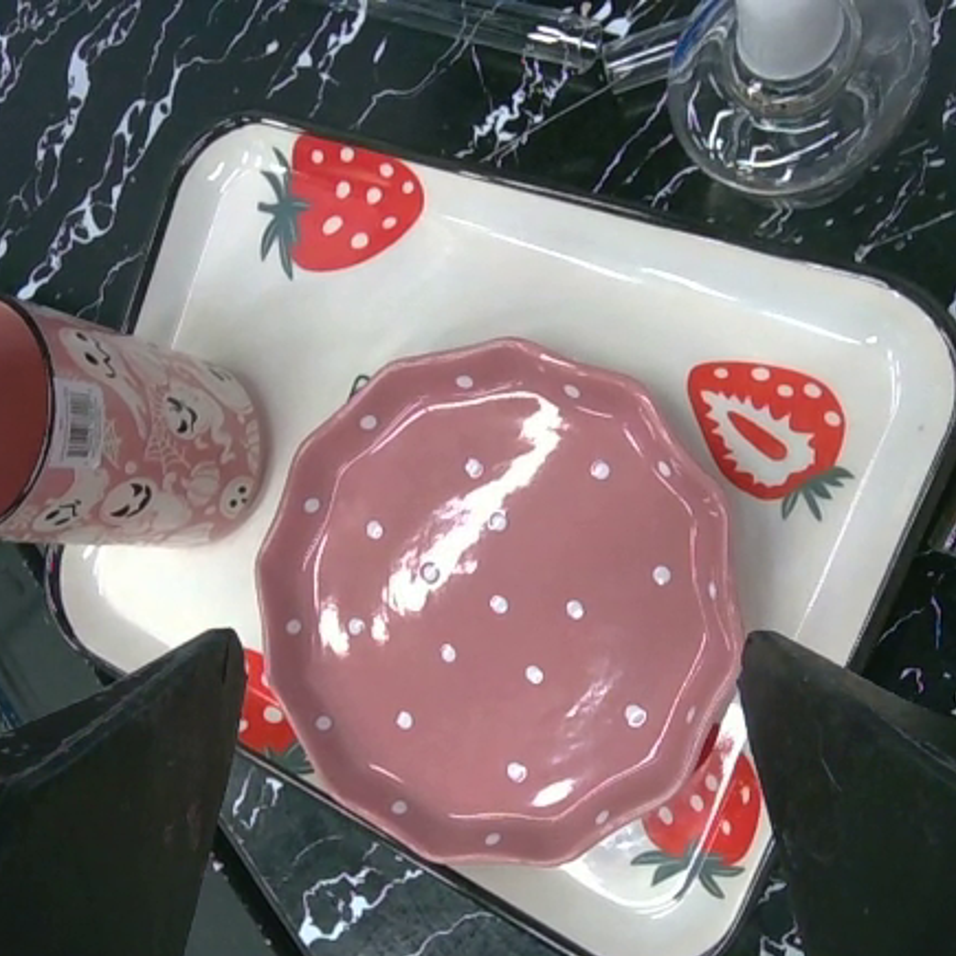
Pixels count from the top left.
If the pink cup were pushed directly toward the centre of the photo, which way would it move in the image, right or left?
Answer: right
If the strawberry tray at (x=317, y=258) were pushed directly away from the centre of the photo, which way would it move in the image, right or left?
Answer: left
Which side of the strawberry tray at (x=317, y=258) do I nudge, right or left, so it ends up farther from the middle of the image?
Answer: right
